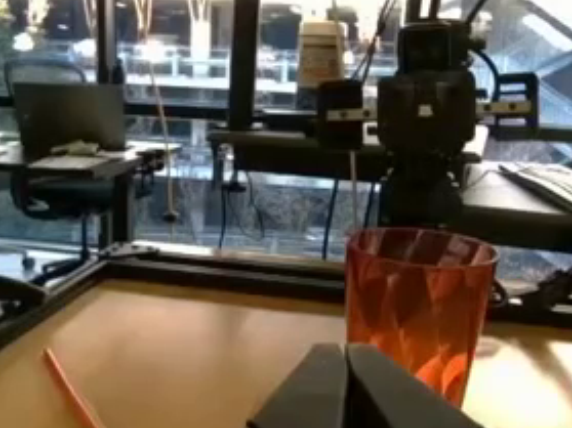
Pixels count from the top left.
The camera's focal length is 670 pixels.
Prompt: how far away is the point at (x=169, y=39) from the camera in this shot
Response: 3.38 m from the camera.

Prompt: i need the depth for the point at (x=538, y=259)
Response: It's roughly 1.00 m from the lens.

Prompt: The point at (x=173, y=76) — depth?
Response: About 3.41 m from the camera.

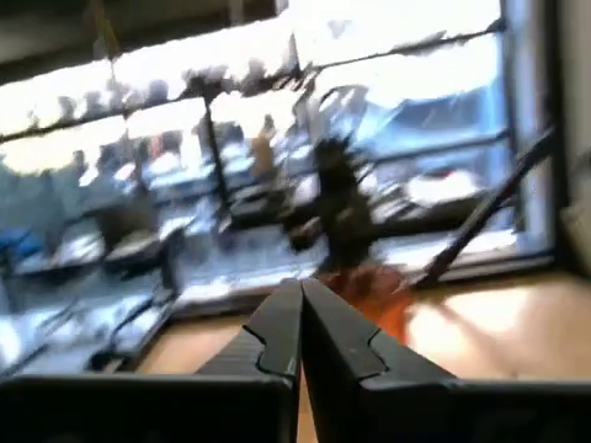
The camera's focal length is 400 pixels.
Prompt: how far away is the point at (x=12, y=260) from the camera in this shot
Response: 2.17 m from the camera.

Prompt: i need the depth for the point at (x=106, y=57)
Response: It's roughly 3.06 m from the lens.

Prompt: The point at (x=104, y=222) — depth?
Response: About 2.25 m from the camera.

